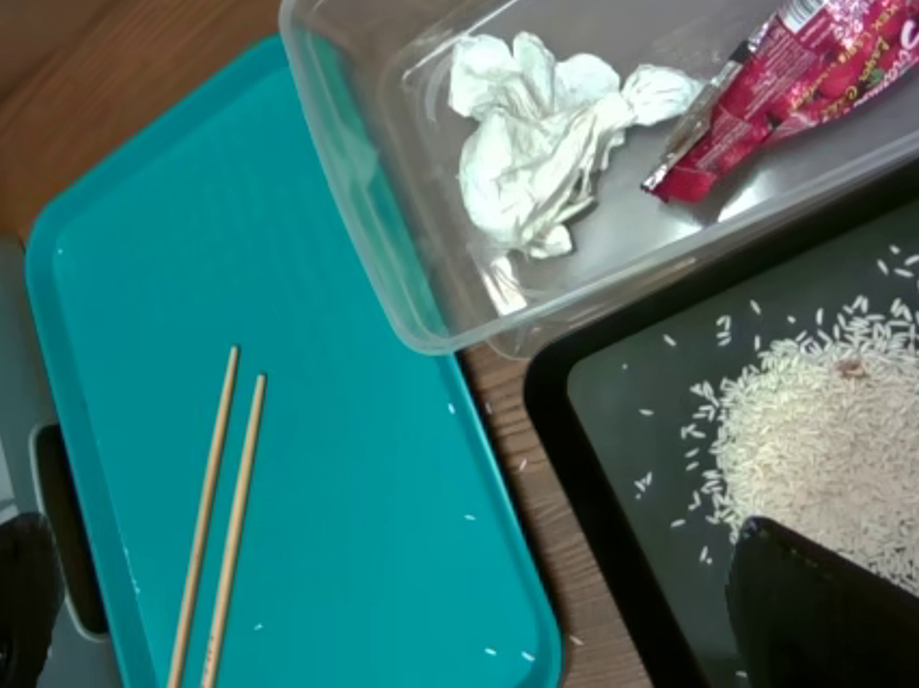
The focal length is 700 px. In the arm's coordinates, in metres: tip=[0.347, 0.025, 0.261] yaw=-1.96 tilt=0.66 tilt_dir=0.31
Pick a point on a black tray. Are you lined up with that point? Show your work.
Black tray: at (801, 270)
Spot straight below the gripper: (645, 403)
Error right in the image: about 0.066 m
Error up in the image: about 0.061 m
Image right, in the arm's axes = (cos(yaw), sin(yaw)) = (cos(-1.96), sin(-1.96)) = (-0.379, -0.925)
Image up, in the arm's axes = (-sin(yaw), cos(yaw)) = (0.925, -0.379)
Move = error right * image right + error up * image up = 0.066 * (-0.379, -0.925) + 0.061 * (0.925, -0.379) = (0.031, -0.084) m
Goal = tip + move = (0.347, 0.025) + (0.031, -0.084) = (0.378, -0.059) m
Distance to move = sqrt(0.031^2 + (-0.084)^2) = 0.090 m
Lined up (within 0.02 m)? 0.090 >= 0.02, so no
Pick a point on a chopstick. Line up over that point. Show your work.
Chopstick: at (259, 387)
Spot straight below the gripper: (645, 403)
Error right in the image: about -0.227 m
Error up in the image: about 0.000 m
Image right, in the arm's axes = (cos(yaw), sin(yaw)) = (cos(-1.96), sin(-1.96)) = (-0.379, -0.925)
Image up, in the arm's axes = (-sin(yaw), cos(yaw)) = (0.925, -0.379)
Move = error right * image right + error up * image up = -0.227 * (-0.379, -0.925) + 0.000 * (0.925, -0.379) = (0.086, 0.210) m
Goal = tip + move = (0.347, 0.025) + (0.086, 0.210) = (0.433, 0.235) m
Distance to move = sqrt(0.086^2 + 0.210^2) = 0.227 m
Lined up already (within 0.02 m)? 0.227 >= 0.02, so no
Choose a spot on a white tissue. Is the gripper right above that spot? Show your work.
White tissue: at (557, 108)
Spot straight below the gripper: (645, 403)
Error right in the image: about -0.036 m
Error up in the image: about 0.142 m
Image right, in the arm's axes = (cos(yaw), sin(yaw)) = (cos(-1.96), sin(-1.96)) = (-0.379, -0.925)
Image up, in the arm's axes = (-sin(yaw), cos(yaw)) = (0.925, -0.379)
Move = error right * image right + error up * image up = -0.036 * (-0.379, -0.925) + 0.142 * (0.925, -0.379) = (0.145, -0.021) m
Goal = tip + move = (0.347, 0.025) + (0.145, -0.021) = (0.492, 0.004) m
Distance to move = sqrt(0.145^2 + (-0.021)^2) = 0.147 m
Lined up (within 0.02 m)? 0.147 >= 0.02, so no
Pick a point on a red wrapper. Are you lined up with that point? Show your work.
Red wrapper: at (868, 16)
Spot straight below the gripper: (645, 403)
Error right in the image: about 0.093 m
Error up in the image: about 0.163 m
Image right, in the arm's axes = (cos(yaw), sin(yaw)) = (cos(-1.96), sin(-1.96)) = (-0.379, -0.925)
Image up, in the arm's axes = (-sin(yaw), cos(yaw)) = (0.925, -0.379)
Move = error right * image right + error up * image up = 0.093 * (-0.379, -0.925) + 0.163 * (0.925, -0.379) = (0.116, -0.148) m
Goal = tip + move = (0.347, 0.025) + (0.116, -0.148) = (0.463, -0.123) m
Distance to move = sqrt(0.116^2 + (-0.148)^2) = 0.188 m
Lined up (within 0.02 m)? 0.188 >= 0.02, so no
